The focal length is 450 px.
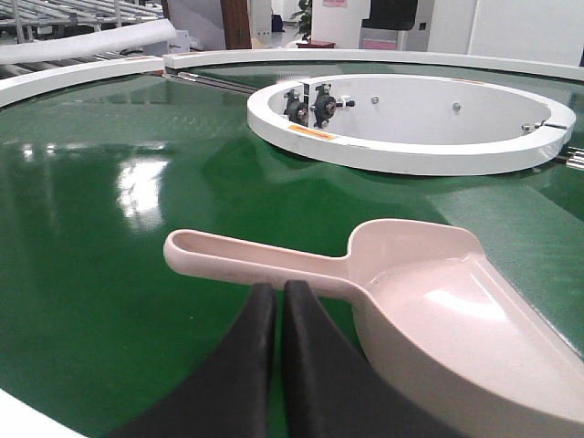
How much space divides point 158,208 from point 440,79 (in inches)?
34.01

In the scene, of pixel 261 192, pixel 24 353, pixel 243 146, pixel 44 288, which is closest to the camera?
pixel 24 353

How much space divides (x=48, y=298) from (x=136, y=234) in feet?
0.373

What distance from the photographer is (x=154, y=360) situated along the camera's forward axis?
31.0 cm

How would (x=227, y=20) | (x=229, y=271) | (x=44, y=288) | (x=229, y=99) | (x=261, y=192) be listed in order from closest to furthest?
(x=229, y=271)
(x=44, y=288)
(x=261, y=192)
(x=229, y=99)
(x=227, y=20)

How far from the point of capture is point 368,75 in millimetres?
1149

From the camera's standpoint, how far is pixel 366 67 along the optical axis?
61.06 inches

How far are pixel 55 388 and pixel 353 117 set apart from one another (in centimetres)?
97.7

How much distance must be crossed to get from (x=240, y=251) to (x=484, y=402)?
15.7 centimetres

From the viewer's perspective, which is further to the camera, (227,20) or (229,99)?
(227,20)

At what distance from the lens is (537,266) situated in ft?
1.403

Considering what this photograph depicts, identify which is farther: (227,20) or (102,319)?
(227,20)

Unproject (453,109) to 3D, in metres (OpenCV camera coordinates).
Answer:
(0.428, -0.222, 1.110)

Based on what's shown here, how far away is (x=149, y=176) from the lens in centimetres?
60.6

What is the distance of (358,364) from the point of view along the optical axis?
0.087 metres

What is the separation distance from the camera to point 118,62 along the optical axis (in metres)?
1.252

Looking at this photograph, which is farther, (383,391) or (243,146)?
(243,146)

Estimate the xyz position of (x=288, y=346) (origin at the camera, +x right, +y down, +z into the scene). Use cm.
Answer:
(0.2, 3.3, 10.3)

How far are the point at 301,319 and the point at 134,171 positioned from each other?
0.560m

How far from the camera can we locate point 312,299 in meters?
0.122

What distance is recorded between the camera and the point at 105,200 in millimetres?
538

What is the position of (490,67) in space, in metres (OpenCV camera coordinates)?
(0.717, -0.450, 1.540)

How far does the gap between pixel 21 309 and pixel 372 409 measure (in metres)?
0.360
